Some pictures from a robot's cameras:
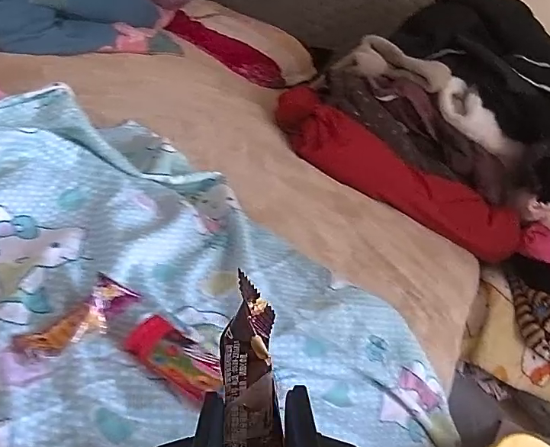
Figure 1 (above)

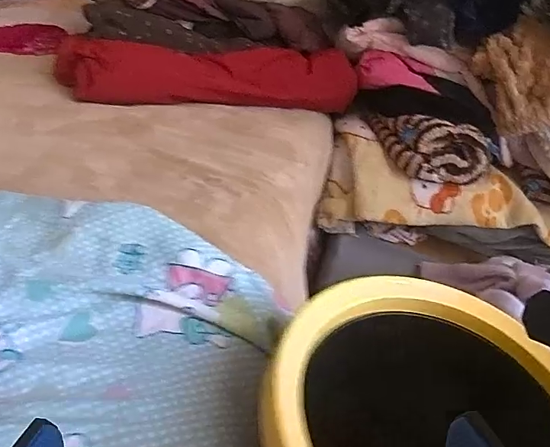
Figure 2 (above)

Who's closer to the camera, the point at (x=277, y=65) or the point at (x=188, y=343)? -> point at (x=188, y=343)
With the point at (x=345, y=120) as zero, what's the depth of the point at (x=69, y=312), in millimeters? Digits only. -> -632
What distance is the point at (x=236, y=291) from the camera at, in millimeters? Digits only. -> 347
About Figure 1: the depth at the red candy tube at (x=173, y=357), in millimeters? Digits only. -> 275
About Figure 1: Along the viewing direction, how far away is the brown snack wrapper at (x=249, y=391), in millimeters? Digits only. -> 114
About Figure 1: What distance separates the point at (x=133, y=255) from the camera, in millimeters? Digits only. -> 341
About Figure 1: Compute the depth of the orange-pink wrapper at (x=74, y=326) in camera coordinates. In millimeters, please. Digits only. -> 262
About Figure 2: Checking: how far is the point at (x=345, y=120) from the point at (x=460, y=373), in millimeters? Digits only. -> 648
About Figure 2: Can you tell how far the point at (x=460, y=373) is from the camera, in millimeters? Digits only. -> 371
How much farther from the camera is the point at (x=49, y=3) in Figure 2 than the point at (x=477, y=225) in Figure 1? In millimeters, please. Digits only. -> 301
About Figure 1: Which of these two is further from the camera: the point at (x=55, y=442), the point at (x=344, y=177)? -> point at (x=344, y=177)
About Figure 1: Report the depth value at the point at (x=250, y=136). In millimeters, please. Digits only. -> 791
